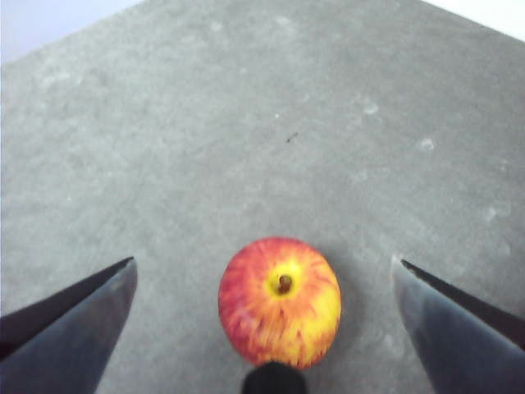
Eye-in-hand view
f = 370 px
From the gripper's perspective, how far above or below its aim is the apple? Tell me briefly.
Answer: 4.8 cm down relative to the gripper axis.
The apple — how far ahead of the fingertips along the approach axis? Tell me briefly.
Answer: 4.5 cm forward.
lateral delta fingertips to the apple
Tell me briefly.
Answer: About 0.6 cm right, I think.
